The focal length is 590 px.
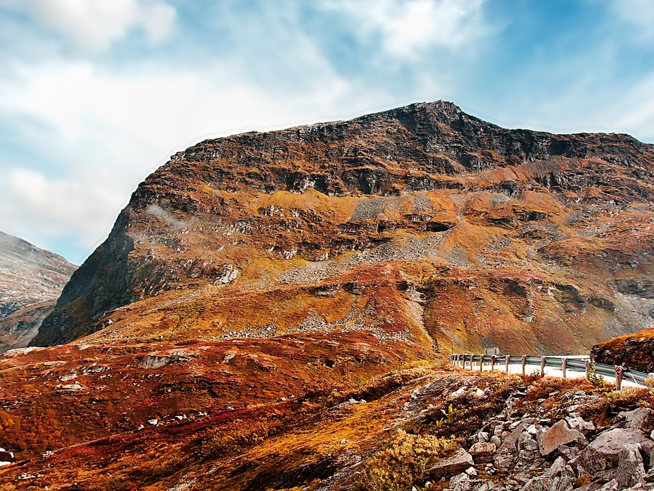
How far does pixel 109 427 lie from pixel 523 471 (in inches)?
2408

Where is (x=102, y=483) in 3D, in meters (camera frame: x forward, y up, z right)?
(39.39, -15.82, -14.64)

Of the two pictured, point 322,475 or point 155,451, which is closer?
point 322,475

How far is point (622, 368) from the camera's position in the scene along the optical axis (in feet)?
65.1

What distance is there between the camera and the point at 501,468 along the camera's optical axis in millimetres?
19062

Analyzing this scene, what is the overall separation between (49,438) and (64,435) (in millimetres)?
1579

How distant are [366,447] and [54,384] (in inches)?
2488

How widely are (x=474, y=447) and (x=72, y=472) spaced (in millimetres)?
35874

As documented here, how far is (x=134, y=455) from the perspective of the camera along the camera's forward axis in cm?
4750

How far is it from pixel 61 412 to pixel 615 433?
69126 millimetres

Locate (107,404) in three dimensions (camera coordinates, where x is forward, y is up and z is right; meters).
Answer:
(73.27, -19.71, -26.59)

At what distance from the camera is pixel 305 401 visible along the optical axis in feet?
159

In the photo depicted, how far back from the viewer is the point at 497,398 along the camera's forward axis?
25.1 metres

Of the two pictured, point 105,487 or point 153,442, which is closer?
point 105,487

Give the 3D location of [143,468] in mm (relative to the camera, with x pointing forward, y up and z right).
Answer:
(41593, -15680, -12644)

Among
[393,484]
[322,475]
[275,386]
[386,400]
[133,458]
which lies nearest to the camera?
[393,484]

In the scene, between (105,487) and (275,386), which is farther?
(275,386)

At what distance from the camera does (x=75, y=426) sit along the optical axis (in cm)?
6819

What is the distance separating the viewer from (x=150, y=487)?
123 ft

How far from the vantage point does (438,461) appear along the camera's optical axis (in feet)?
72.0

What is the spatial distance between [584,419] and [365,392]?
79.0 feet

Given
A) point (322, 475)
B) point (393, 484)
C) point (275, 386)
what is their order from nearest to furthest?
point (393, 484), point (322, 475), point (275, 386)

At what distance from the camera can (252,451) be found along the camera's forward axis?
1440 inches
